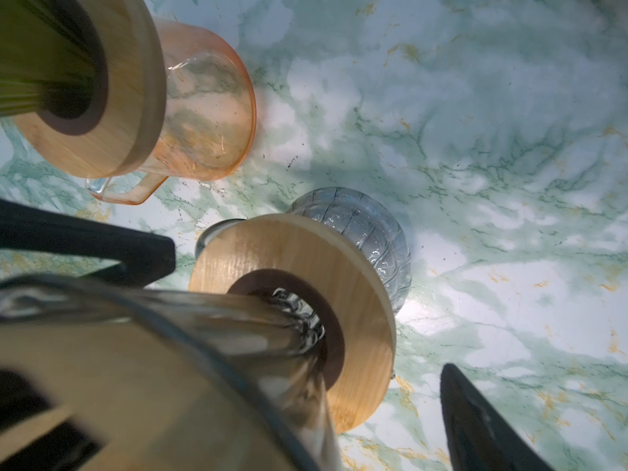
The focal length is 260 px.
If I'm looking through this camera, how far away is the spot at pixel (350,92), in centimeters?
About 18.3 centimeters.

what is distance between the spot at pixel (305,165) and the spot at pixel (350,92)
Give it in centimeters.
~6.1 centimeters

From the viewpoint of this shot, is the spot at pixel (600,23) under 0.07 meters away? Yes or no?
No.

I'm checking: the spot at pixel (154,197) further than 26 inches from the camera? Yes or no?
No.

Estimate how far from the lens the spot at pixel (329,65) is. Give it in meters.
The spot at pixel (329,65) sits about 0.184 meters away.

